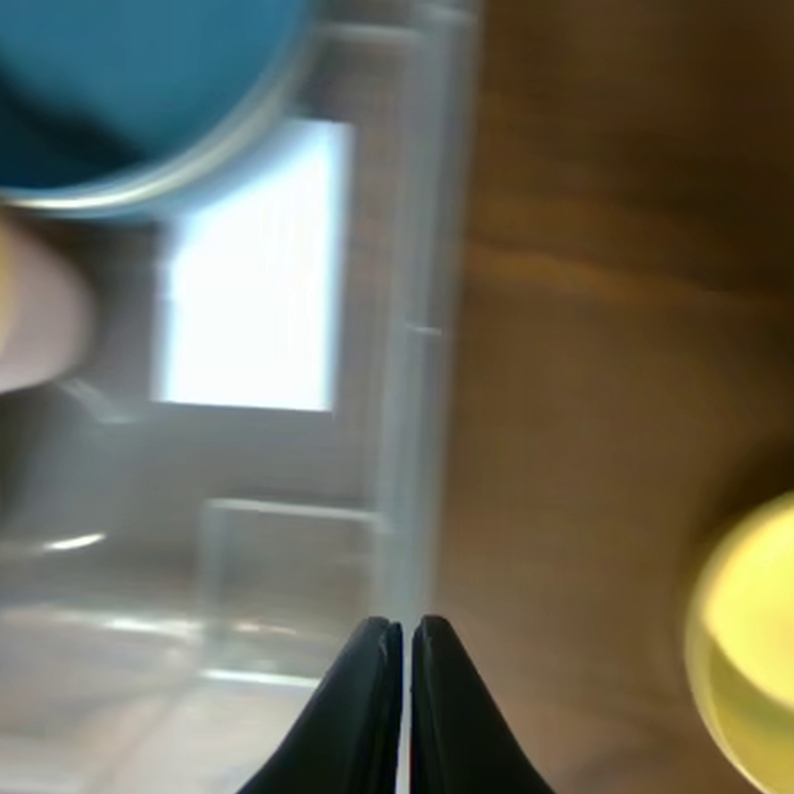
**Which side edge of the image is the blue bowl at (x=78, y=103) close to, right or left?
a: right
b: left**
b

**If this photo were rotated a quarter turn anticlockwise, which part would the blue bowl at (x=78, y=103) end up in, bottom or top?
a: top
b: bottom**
b

